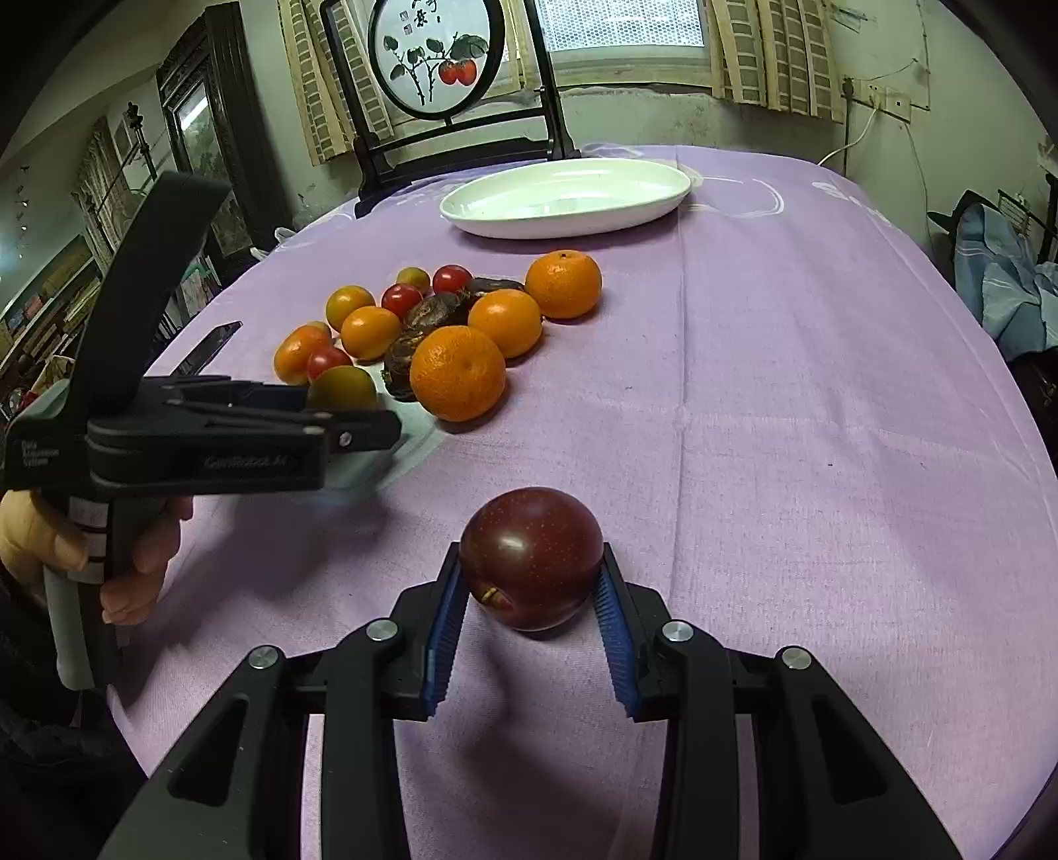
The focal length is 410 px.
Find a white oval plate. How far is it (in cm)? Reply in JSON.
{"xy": [578, 195], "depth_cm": 39.1}
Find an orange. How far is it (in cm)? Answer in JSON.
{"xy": [457, 368], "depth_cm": 17.1}
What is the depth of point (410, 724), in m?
0.108
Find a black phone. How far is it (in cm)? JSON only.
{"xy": [211, 344], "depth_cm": 35.1}
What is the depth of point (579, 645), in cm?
11.7
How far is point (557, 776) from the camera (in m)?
0.090
